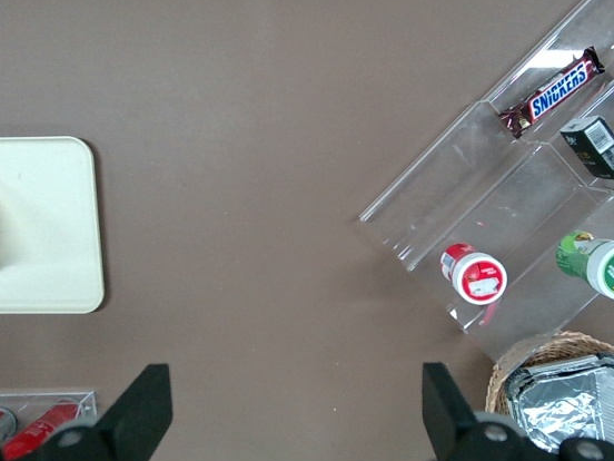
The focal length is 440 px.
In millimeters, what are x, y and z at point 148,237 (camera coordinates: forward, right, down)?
(647, -227, 10)

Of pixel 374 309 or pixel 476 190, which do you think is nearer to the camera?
pixel 476 190

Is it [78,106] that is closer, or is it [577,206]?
[577,206]

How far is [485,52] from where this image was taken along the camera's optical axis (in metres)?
0.566

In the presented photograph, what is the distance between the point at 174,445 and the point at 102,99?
519 mm

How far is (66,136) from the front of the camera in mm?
631

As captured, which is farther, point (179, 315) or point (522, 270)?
point (179, 315)

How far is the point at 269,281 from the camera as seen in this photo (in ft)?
2.109

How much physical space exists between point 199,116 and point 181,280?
23.6 centimetres

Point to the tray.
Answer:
(42, 274)

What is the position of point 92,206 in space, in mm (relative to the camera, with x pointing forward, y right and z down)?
(642, -303, -34)

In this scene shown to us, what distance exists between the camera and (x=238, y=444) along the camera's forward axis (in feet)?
2.265

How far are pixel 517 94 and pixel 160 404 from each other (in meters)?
0.584

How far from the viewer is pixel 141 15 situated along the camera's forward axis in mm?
594

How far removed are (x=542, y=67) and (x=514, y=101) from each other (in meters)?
0.054

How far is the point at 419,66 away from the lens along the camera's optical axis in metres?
0.575

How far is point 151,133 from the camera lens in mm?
622

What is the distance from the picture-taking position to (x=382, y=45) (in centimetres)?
57.5
